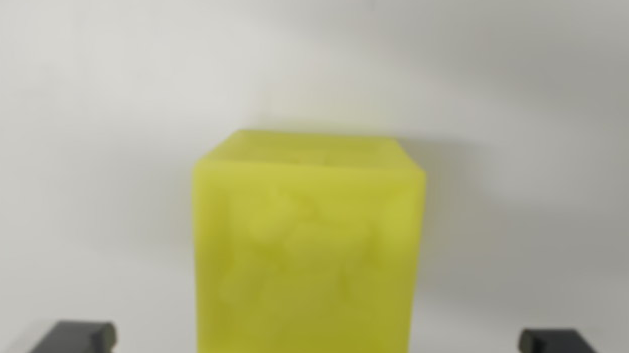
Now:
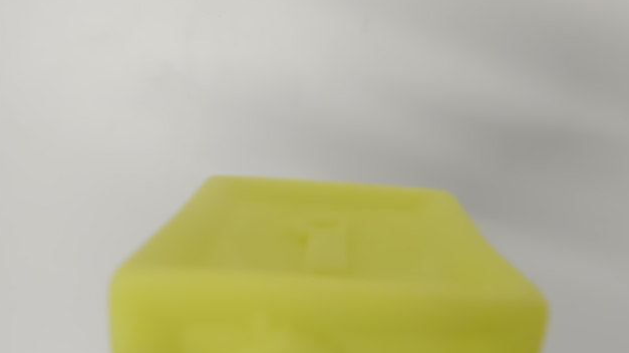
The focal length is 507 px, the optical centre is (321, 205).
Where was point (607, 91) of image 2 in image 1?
out of view
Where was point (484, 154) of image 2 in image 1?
[565, 204]
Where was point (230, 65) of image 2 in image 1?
[152, 69]
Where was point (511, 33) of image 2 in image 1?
[615, 8]
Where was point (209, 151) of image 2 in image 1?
[127, 206]
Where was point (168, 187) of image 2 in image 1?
[65, 261]
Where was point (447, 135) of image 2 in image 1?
[507, 175]
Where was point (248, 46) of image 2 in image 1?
[180, 37]
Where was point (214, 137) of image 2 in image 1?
[133, 184]
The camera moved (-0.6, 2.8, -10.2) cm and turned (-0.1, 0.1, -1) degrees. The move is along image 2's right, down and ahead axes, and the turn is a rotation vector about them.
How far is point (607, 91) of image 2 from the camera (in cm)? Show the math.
Match in image 1: out of view, so can't triangulate
Estimated depth ≈ 26.6 cm
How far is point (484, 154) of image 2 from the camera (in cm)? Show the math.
Match in image 1: (565, 204)
Lens distortion: small
Without the rotation = (565, 204) rotated by (0.1, -0.1, 1) degrees = (564, 207)
Disparity in x = 564 - 484 = 80 px
Pixels from centre = 564 - 321 = 243 px
Depth = (focal length * move right - pixels from centre * move ahead) / disparity = (507 * (-0.6) - 243 * (-10.2)) / 80 = (-304.2 - (-2478.6)) / 80 = 2174.4 / 80 = 27.2 cm
